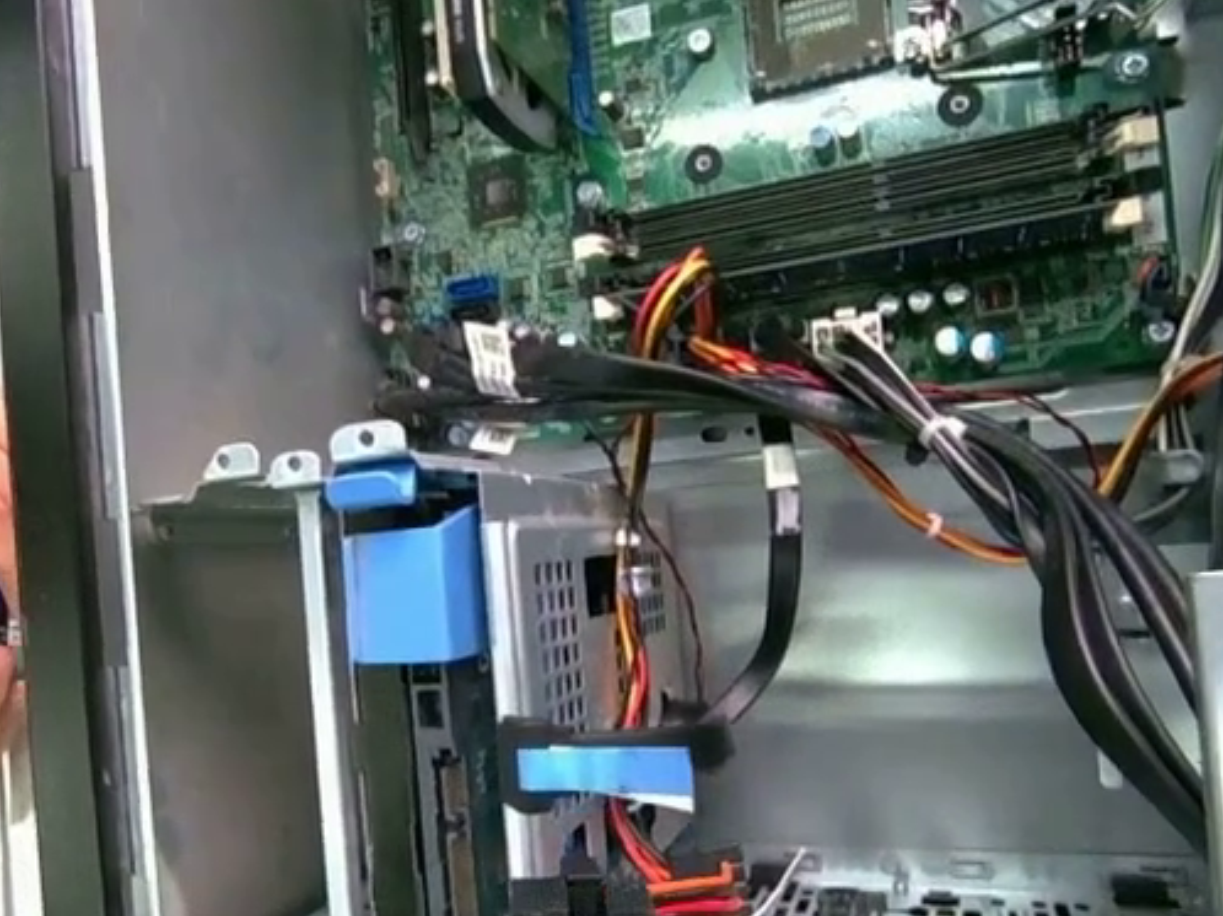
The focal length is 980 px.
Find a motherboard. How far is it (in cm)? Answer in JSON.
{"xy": [907, 133], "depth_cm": 28.3}
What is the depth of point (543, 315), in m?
0.329
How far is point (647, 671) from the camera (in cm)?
26.6
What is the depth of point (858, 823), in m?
0.308
